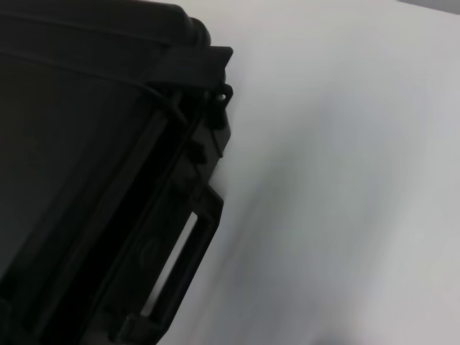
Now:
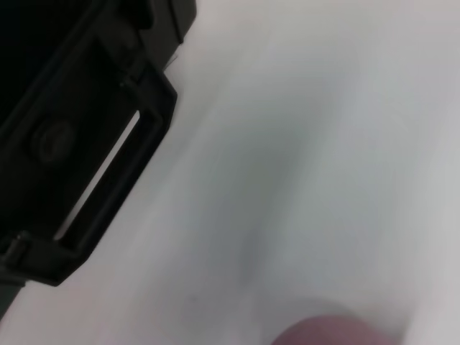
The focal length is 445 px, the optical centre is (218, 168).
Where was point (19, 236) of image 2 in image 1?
[128, 317]
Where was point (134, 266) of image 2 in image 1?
[201, 331]
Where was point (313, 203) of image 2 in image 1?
[332, 274]
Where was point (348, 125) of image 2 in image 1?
[353, 211]
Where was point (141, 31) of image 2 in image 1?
[198, 166]
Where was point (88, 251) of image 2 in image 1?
[169, 323]
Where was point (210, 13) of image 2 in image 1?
[241, 133]
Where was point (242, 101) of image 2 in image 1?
[270, 198]
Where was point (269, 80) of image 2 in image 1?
[289, 181]
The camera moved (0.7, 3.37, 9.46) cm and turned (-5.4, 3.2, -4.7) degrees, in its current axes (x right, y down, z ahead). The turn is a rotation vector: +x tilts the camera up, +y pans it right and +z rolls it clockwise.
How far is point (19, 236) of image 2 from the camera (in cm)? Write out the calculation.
Same point in image 1: (128, 317)
Lens distortion: small
Without the rotation = (128, 317) rotated by (5.4, -3.2, 4.7) degrees = (94, 265)
Shift in x = 94 - 19 = 75 px
Pixels from centre = 94 - 218 = -124 px
Depth = (focal length * move right - pixels from centre * move ahead) / shift = (445 * 0.7 - (-124) * 9.46) / 75 = (311.5 - (-1173.04)) / 75 = 1484.54 / 75 = 19.8 cm
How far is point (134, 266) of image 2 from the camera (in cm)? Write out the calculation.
Same point in image 1: (201, 331)
Lens distortion: small
Without the rotation = (201, 331) rotated by (5.4, -3.2, 4.7) degrees = (166, 283)
Shift in x = 166 - 134 = 32 px
Pixels from centre = 166 - 218 = -52 px
Depth = (focal length * move right - pixels from centre * move ahead) / shift = (445 * 0.7 - (-52) * 9.46) / 32 = (311.5 - (-491.92)) / 32 = 803.42 / 32 = 25.1 cm
